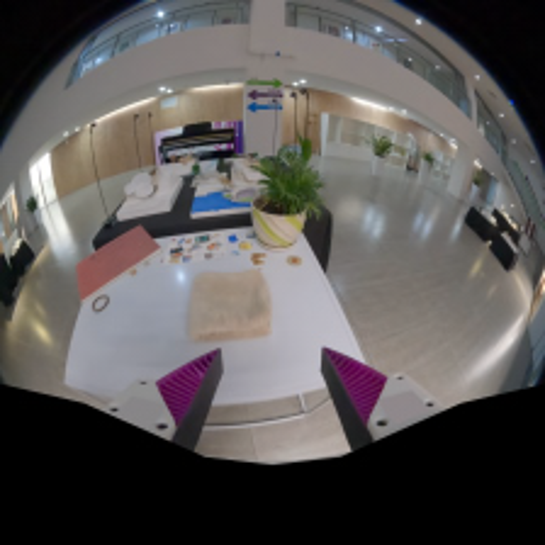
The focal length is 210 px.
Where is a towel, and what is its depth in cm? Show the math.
Pixel: (222, 305)
Edge pixels: (190, 305), (268, 305)
Span in the image = 268 - 190 = 78 px
Real span ≈ 19.9 cm
Depth = focal length * real span / span in the image = 210 * 19.9 / 78 = 53.6 cm
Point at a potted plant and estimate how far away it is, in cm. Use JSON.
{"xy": [290, 195], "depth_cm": 53.4}
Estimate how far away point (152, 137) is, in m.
3.891
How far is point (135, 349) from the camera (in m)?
0.417
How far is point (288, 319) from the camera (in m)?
0.521
